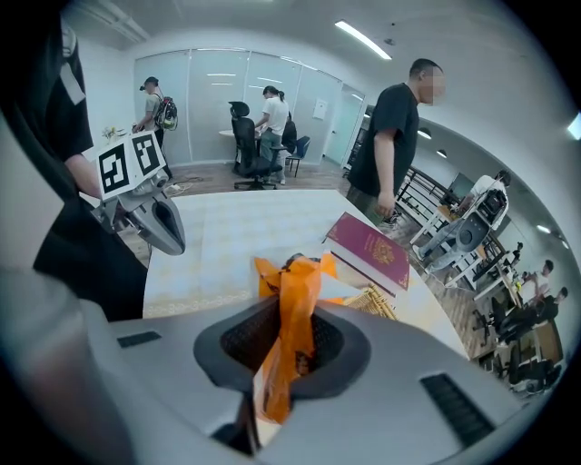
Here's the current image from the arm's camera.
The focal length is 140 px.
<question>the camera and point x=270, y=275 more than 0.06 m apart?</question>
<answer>yes</answer>
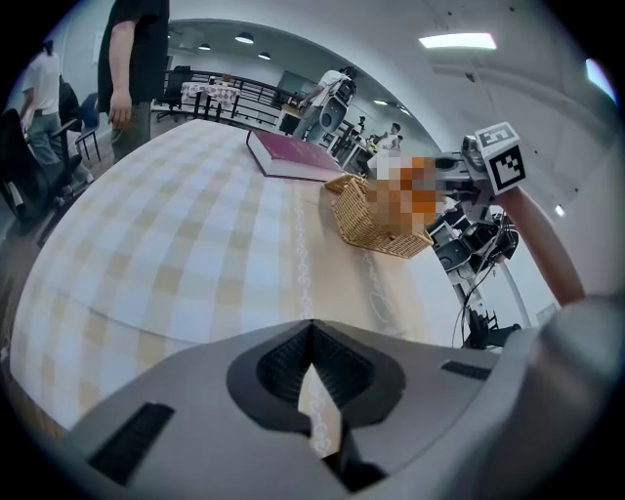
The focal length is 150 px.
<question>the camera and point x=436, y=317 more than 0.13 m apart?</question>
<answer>yes</answer>
